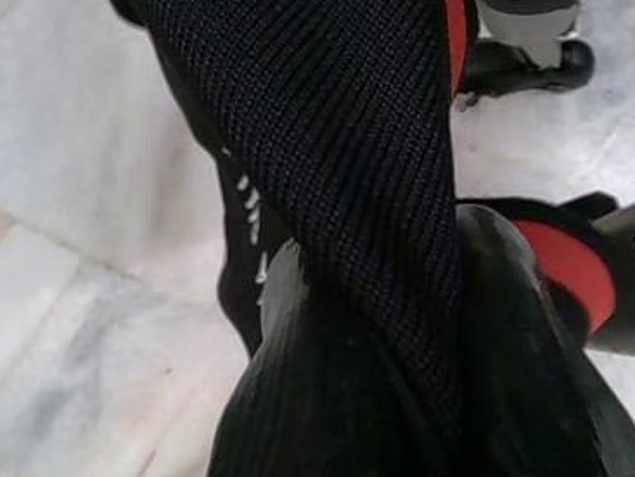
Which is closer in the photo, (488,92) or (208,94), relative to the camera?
(208,94)

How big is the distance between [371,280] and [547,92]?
2.597 feet

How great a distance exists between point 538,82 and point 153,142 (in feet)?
1.539

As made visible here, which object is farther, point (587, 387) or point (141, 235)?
point (141, 235)

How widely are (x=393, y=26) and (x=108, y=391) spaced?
0.851 meters

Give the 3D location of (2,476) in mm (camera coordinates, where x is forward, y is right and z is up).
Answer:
(871, -379, -287)

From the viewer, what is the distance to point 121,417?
84.8 cm

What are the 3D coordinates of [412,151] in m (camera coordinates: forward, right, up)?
(0.066, 0.009, 0.008)

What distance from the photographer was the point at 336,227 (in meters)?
0.065

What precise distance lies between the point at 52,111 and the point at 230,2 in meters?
0.918

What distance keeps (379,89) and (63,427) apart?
0.886 meters

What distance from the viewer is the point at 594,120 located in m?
0.774

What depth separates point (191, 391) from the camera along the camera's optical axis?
2.740ft

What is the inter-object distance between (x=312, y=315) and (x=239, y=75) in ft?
0.081

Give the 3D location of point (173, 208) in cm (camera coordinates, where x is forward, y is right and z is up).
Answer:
(86.6, -17.5, 3.7)

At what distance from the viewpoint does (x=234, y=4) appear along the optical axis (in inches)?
2.77

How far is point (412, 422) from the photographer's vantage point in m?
0.060

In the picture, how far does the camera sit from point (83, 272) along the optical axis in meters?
0.878

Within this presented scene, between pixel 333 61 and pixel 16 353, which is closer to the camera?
pixel 333 61

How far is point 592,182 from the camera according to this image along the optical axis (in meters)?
0.759

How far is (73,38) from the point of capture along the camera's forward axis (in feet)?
3.024
